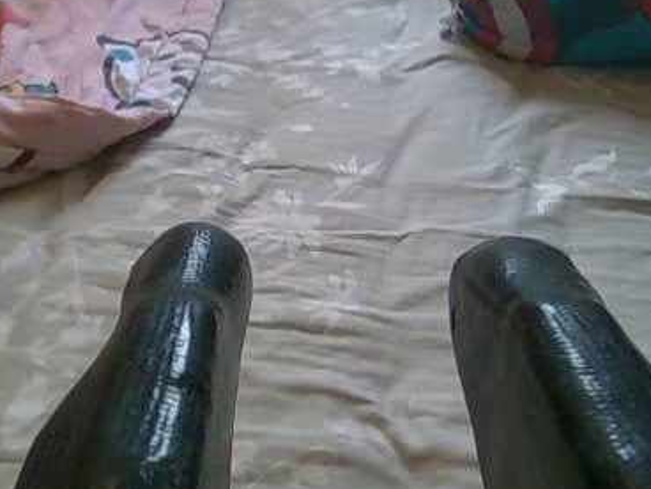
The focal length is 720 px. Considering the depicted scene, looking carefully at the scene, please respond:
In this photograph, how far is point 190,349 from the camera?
0.069 m

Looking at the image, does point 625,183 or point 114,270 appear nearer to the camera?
point 114,270

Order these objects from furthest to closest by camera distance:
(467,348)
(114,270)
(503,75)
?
(503,75)
(114,270)
(467,348)

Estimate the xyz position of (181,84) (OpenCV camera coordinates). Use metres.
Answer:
(-0.158, -0.174, 0.759)

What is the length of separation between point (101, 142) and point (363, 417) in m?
0.362

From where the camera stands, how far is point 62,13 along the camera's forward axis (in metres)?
0.854

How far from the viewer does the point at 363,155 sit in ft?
2.315

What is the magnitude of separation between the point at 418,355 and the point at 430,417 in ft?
0.177

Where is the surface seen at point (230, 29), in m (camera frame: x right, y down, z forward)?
(-0.123, -0.276, 0.898)

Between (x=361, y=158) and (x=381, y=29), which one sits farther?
(x=381, y=29)

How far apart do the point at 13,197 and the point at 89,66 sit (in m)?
0.220

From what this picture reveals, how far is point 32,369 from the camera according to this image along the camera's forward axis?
18.36 inches

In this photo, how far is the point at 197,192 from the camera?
0.638 m

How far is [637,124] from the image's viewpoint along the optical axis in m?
0.782

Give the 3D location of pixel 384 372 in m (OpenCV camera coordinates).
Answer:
(0.040, 0.089, 0.493)

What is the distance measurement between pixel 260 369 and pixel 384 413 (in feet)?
0.291

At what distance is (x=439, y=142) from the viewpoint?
730 mm

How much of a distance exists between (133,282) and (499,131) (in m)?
0.706

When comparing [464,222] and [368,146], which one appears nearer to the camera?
[464,222]

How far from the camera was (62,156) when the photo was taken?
625 mm

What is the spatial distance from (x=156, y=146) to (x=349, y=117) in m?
0.209

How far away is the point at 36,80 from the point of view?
2.362ft

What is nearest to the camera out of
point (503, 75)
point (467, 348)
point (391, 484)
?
point (467, 348)
